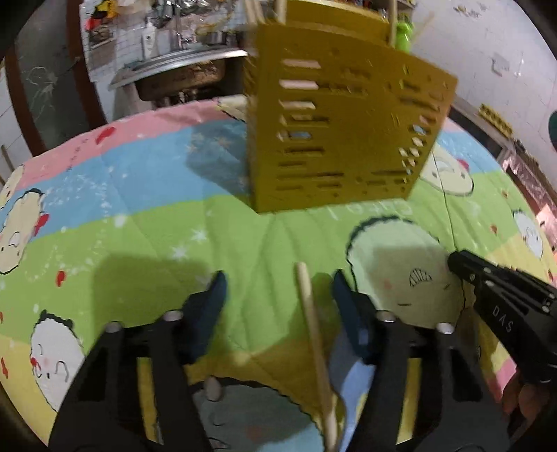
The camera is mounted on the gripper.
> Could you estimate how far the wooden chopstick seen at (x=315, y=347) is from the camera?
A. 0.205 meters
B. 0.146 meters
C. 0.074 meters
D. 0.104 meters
D
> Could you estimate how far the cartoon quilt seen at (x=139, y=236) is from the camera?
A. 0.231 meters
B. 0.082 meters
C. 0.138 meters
C
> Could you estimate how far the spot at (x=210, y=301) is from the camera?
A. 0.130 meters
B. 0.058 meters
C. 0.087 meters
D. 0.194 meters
C
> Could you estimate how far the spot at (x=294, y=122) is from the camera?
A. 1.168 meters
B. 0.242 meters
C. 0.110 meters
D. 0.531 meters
C
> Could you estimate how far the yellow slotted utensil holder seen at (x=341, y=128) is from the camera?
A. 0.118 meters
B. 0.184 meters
A
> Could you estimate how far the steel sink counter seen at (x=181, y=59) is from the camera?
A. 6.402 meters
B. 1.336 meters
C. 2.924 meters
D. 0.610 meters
D
